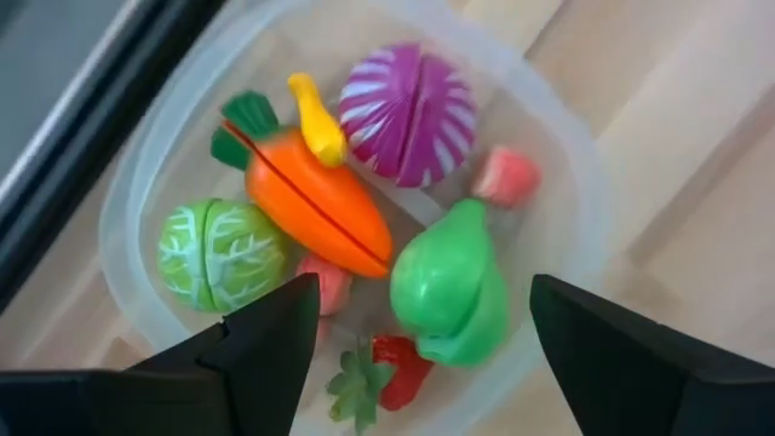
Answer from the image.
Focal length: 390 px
- the pale green lettuce ball depth value: 150 millimeters
- viewer distance to the green pear-shaped toy fruit seen at (448, 288): 143 millimeters
